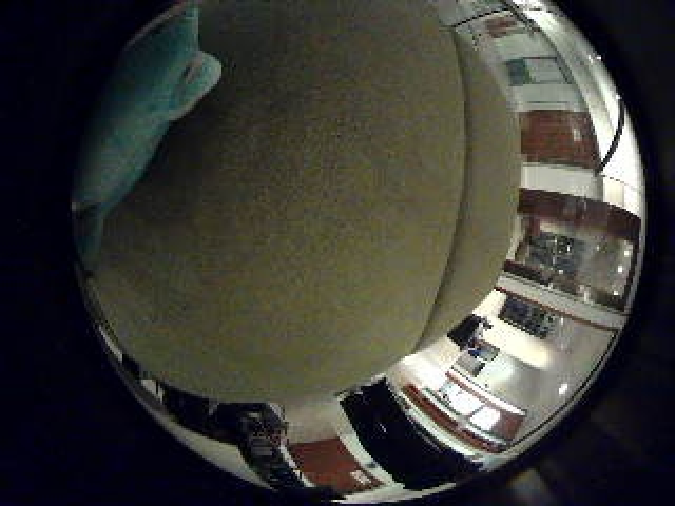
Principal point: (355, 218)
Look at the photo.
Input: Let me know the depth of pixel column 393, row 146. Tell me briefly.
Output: About 123 mm.
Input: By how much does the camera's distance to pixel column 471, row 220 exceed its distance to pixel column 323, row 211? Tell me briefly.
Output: Just about 115 mm.
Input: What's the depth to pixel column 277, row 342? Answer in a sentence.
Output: It's about 102 mm away.
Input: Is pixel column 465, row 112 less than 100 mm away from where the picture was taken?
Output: no
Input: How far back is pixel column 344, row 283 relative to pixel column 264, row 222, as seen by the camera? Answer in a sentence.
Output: Depth difference is 36 mm.
